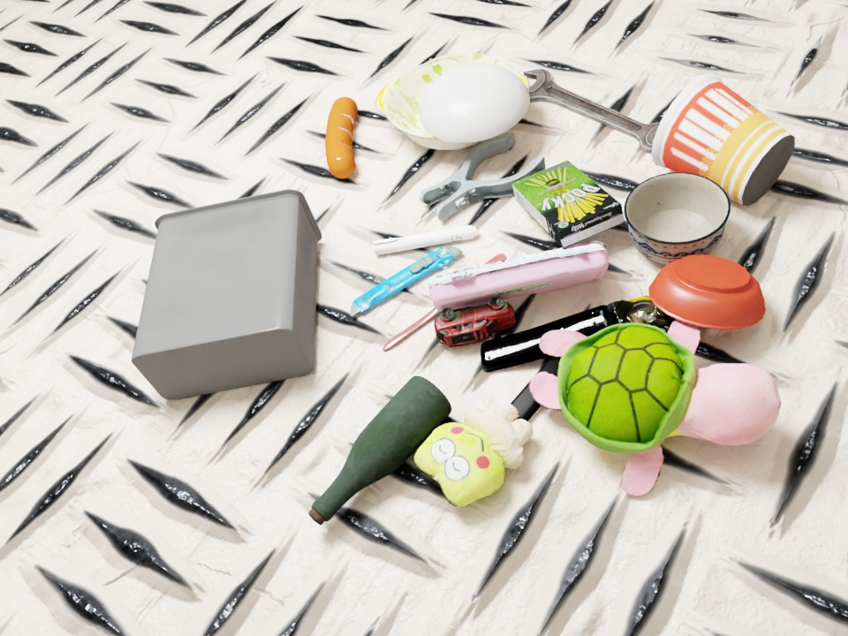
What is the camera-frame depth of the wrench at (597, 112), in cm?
113.0
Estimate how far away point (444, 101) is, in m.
1.11
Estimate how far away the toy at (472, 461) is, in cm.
79.4
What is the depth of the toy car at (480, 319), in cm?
89.9
